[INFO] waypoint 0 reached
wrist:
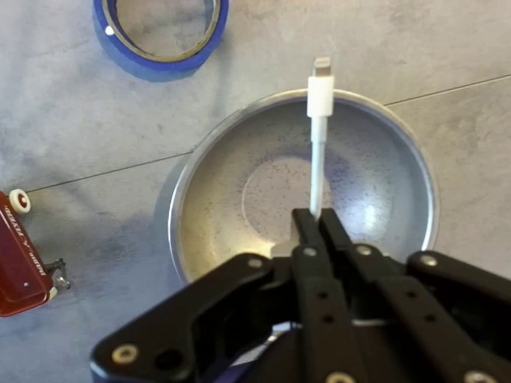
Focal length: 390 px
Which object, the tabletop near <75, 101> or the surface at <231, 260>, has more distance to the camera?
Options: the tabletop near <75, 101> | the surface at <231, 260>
the tabletop near <75, 101>
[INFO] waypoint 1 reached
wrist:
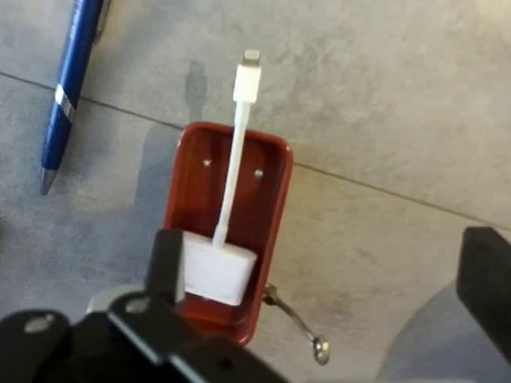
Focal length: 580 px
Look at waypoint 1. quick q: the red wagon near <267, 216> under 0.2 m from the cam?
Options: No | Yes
No
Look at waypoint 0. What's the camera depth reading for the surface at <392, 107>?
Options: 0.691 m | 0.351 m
0.351 m
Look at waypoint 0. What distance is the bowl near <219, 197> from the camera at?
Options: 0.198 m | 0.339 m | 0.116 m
0.339 m
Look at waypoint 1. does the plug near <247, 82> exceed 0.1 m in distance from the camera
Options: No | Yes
Yes
